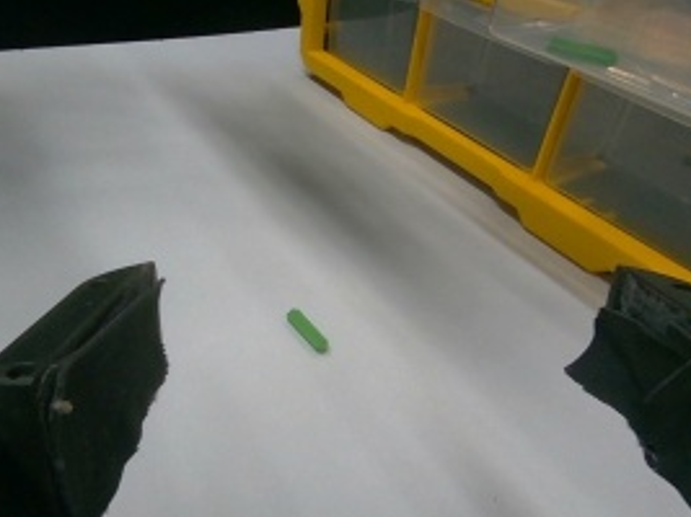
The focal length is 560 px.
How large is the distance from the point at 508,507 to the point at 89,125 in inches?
13.96

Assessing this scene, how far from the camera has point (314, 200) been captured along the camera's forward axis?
1.118ft

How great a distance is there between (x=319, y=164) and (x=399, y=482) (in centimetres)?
23.1

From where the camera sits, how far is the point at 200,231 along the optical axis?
0.305 m

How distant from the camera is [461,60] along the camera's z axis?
36.3 cm

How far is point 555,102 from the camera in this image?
31.5 cm

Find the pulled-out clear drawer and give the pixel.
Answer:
[684,45]

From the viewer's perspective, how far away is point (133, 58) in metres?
0.493

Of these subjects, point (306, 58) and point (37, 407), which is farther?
point (306, 58)

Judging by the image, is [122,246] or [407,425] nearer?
[407,425]

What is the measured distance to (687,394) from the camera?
2.76 inches

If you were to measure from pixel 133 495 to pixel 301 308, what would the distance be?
11.0 cm

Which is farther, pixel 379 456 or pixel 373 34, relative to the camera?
pixel 373 34

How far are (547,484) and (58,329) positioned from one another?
187 mm

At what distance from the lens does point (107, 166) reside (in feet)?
1.141

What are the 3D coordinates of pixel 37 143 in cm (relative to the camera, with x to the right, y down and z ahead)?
(-20.2, -7.6, 35.9)

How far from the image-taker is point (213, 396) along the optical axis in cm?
22.0

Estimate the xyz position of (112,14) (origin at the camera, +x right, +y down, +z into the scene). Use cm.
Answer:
(-27.1, -28.5, 64.2)
